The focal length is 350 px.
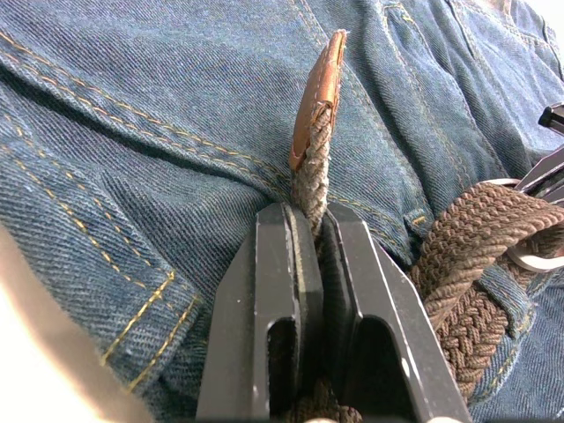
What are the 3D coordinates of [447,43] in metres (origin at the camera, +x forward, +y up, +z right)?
(0.196, 0.095, 0.094)

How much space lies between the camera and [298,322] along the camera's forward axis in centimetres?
5.9

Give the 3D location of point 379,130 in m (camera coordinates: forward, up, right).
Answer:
(0.136, 0.031, 0.038)

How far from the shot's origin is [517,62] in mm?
261

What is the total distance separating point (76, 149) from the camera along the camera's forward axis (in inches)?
3.30

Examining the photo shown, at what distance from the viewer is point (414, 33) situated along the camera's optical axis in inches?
7.14

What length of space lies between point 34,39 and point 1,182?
4.5 centimetres

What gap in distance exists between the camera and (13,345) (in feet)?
0.221

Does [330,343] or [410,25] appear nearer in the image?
[330,343]

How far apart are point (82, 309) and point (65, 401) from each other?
19 millimetres

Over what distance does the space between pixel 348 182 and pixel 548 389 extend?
0.102 metres

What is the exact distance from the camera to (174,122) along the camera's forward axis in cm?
10.0

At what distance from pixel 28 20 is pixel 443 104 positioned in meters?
0.157

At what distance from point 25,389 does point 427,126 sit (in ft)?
0.501

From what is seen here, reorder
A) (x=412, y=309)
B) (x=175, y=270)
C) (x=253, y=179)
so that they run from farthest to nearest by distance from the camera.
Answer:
(x=253, y=179) → (x=175, y=270) → (x=412, y=309)

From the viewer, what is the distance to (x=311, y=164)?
0.079 meters

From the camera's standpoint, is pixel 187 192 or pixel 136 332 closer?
pixel 136 332

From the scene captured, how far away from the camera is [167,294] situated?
7.5 cm

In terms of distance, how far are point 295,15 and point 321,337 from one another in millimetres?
138

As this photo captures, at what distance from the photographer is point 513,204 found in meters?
0.103

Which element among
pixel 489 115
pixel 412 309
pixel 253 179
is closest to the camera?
pixel 412 309

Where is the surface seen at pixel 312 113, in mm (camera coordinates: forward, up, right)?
(81, 23, 7)

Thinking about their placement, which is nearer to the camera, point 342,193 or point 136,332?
point 136,332
